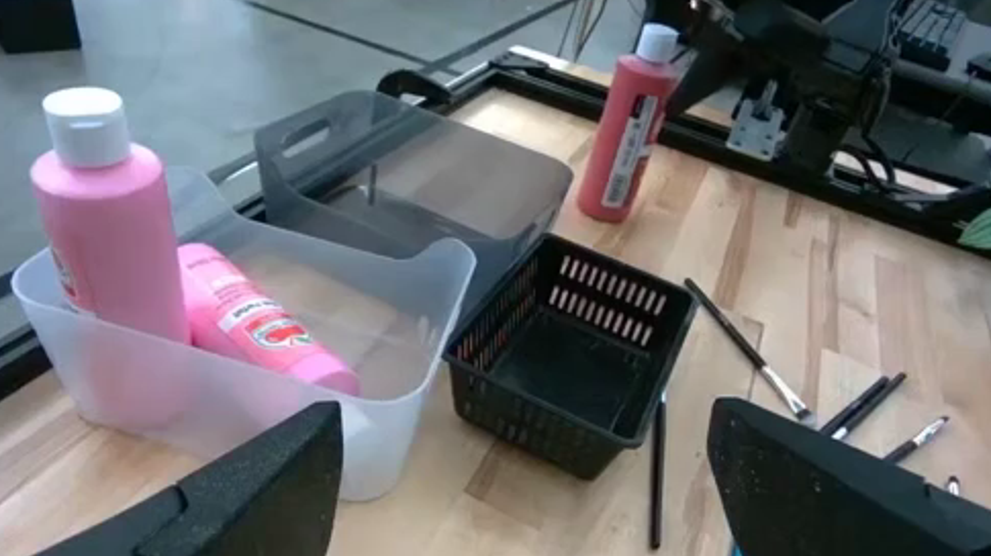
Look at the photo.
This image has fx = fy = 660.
1. which is bigger, the white cap at (82,109) or the pink bottle at (646,80), in real life?
the pink bottle
2. From the camera's view, to reach the white cap at (82,109), which way must the black basket at (564,348) travel horizontally?
left
3. To land on the black basket at (564,348), should the white cap at (82,109) move up or down on screen?
down
4. If someone dragged the white cap at (82,109) to the pink bottle at (646,80), would that drag bring the object closer to the camera or farther from it?
farther
